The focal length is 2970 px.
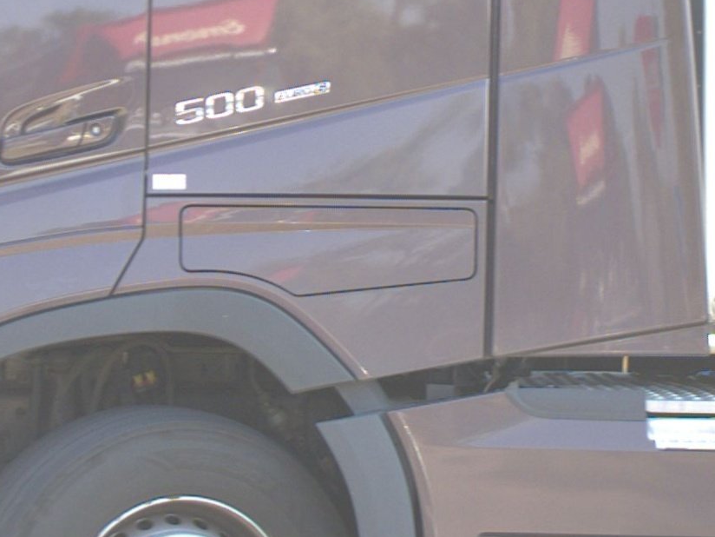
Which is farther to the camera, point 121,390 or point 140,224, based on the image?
point 121,390

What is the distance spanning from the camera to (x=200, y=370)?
768 cm

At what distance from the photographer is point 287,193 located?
7.09 m

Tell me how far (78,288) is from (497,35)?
46.0 inches

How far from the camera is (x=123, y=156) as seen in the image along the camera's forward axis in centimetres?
709

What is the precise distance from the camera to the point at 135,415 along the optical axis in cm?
764

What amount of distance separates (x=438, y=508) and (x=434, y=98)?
0.97 meters

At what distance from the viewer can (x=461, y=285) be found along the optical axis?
7100 mm

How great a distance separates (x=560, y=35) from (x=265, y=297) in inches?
37.1

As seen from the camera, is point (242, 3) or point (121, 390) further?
point (121, 390)

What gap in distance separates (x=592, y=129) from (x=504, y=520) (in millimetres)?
946

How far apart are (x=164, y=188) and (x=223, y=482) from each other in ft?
2.34

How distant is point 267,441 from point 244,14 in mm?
1015

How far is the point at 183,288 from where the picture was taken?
7.09 metres

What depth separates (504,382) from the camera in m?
7.14

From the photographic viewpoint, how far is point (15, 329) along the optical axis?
7.10m

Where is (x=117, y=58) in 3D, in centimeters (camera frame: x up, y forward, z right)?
(50, 710, -57)

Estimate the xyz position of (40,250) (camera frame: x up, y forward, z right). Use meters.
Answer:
(0.04, 7.09, -0.76)

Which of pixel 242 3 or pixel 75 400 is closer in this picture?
pixel 242 3

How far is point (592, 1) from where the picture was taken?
709 centimetres

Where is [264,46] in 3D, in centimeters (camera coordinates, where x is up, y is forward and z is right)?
(53, 713, -22)
